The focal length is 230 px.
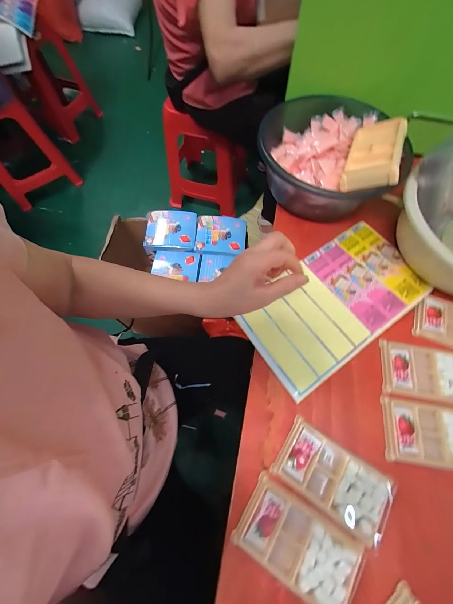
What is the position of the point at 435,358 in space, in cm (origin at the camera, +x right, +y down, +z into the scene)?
(32.1, 8.6, 35.8)

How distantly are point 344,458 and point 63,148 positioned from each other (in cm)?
202.9

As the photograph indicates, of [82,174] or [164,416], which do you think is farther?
[82,174]

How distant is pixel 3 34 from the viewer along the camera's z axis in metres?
1.054

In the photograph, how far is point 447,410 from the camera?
1.090 feet

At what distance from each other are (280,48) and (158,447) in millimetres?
739

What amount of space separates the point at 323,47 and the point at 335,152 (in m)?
0.172

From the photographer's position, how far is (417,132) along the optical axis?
498 millimetres

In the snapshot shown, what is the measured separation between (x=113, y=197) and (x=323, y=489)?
6.529 feet

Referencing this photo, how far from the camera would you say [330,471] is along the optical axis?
0.997ft

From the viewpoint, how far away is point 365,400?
0.351 meters

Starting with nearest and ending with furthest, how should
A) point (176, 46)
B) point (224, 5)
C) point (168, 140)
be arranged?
point (224, 5), point (176, 46), point (168, 140)

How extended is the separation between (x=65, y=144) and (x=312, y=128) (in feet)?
5.389

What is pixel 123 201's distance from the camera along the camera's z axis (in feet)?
5.729

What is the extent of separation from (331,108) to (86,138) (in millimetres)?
1672

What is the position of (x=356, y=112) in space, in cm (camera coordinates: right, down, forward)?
(26.2, -38.2, 46.9)

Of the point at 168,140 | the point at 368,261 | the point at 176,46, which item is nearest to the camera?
the point at 368,261

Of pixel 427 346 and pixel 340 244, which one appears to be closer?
pixel 427 346

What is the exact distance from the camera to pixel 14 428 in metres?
0.160

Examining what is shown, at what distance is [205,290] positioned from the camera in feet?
0.950

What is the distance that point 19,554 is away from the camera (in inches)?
6.37

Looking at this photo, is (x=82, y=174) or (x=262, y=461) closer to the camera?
(x=262, y=461)

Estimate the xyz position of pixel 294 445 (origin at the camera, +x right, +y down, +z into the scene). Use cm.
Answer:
(9.0, 19.1, 31.0)
